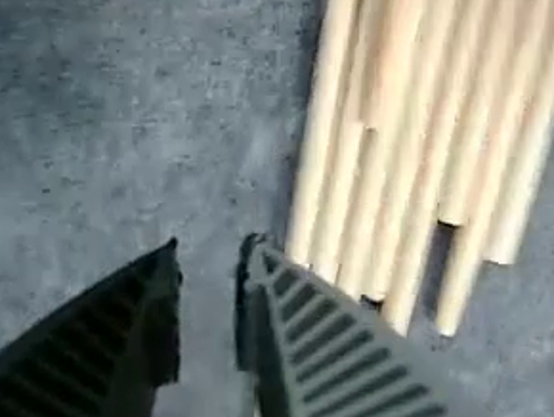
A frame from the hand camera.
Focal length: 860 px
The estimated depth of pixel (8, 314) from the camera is 19 cm.
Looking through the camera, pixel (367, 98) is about 17 cm away.
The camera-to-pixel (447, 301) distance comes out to 18 cm.
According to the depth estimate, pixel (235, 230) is 18 cm from the camera.
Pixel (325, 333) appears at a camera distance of 11 cm.
